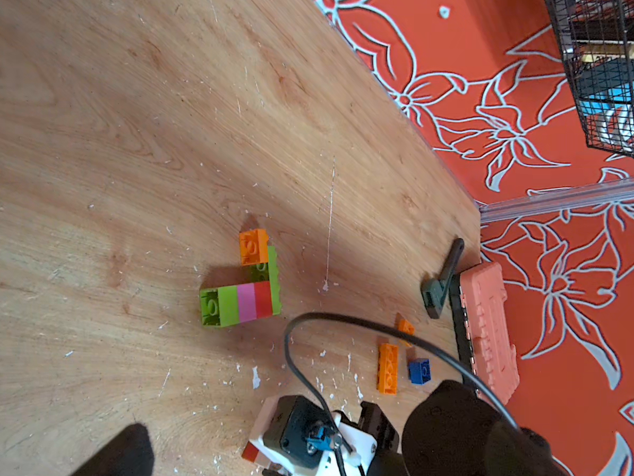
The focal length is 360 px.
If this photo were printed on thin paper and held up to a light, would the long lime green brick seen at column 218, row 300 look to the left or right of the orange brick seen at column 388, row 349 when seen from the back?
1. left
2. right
2

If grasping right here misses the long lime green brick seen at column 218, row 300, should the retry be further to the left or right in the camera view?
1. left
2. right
1

